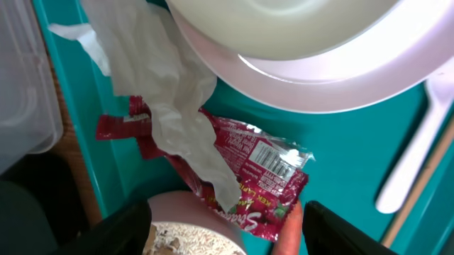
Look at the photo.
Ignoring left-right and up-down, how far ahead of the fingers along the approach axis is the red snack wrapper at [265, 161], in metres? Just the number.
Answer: 0.067
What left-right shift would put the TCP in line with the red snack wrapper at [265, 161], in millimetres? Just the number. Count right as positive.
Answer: 28
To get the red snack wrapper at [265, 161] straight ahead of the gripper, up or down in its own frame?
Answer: down
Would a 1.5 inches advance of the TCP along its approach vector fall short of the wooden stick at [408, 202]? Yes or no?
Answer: Yes
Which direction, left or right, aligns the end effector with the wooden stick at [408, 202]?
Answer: right
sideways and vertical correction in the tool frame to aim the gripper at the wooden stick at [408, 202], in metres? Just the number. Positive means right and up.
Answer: 0.158, -0.073
